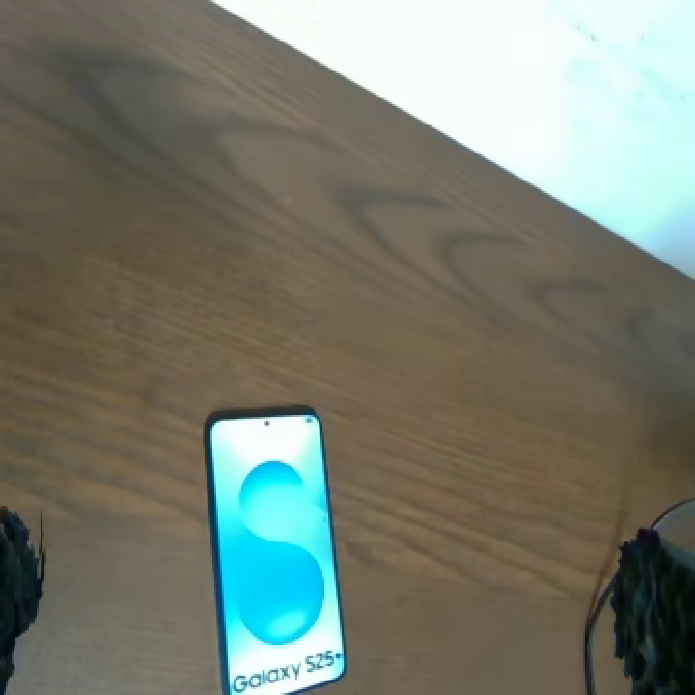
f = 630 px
Along the gripper's pointing direction, the phone lies ahead of the fingertips by 21.0 centimeters.
In the photo, the phone is found to the left of the gripper.
